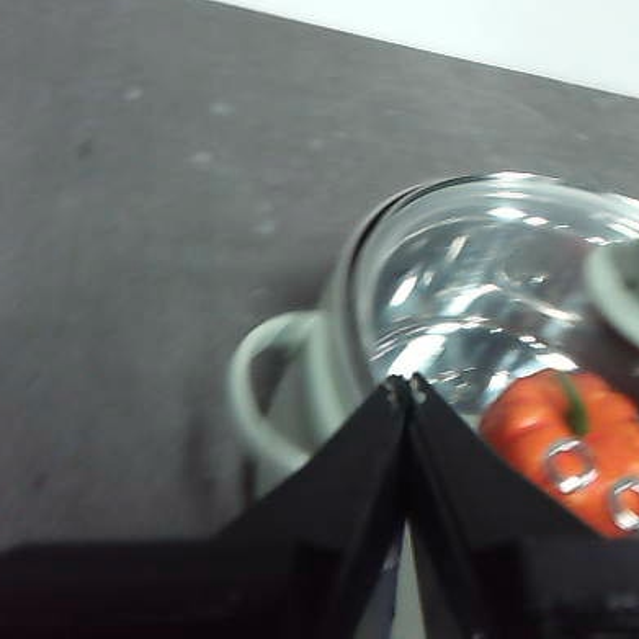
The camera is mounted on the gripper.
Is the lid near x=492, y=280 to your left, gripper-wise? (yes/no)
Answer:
no
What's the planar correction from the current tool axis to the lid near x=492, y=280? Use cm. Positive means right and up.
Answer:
(4.8, -8.5)
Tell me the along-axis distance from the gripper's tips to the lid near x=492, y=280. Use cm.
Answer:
25.3
